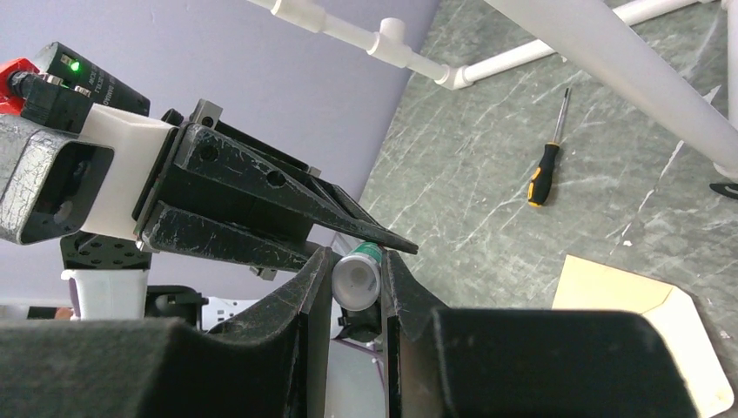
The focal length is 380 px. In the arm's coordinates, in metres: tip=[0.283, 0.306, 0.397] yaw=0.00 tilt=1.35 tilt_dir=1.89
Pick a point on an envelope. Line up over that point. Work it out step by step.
Envelope: at (600, 287)
Going straight down, the gripper lands at: (694, 297)
Error right in the image ≈ -0.082 m
Error up in the image ≈ 0.016 m
Image right, in the arm's axes = (cos(yaw), sin(yaw)) = (cos(0.00), sin(0.00)) = (1.000, 0.000)
Image up, in the arm's axes = (-sin(yaw), cos(yaw)) = (0.000, 1.000)
Move = error right * image right + error up * image up = -0.082 * (1.000, 0.000) + 0.016 * (0.000, 1.000) = (-0.082, 0.016) m
New position = tip + move = (0.283, 0.306) + (-0.082, 0.016) = (0.201, 0.322) m
Distance to move = sqrt((-0.082)^2 + 0.016^2) = 0.084 m
Lined up to begin with (within 0.02 m)? 0.084 >= 0.02, so no
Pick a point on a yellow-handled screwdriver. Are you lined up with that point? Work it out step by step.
Yellow-handled screwdriver: at (539, 189)
Going straight down, the gripper lands at: (694, 297)
Error right in the image ≈ -0.124 m
Error up in the image ≈ 0.143 m
Image right, in the arm's axes = (cos(yaw), sin(yaw)) = (cos(0.00), sin(0.00)) = (1.000, 0.000)
Image up, in the arm's axes = (-sin(yaw), cos(yaw)) = (0.000, 1.000)
Move = error right * image right + error up * image up = -0.124 * (1.000, 0.000) + 0.143 * (0.000, 1.000) = (-0.124, 0.143) m
New position = tip + move = (0.283, 0.306) + (-0.124, 0.143) = (0.159, 0.449) m
Distance to move = sqrt((-0.124)^2 + 0.143^2) = 0.189 m
Lined up (within 0.02 m)? 0.189 >= 0.02, so no
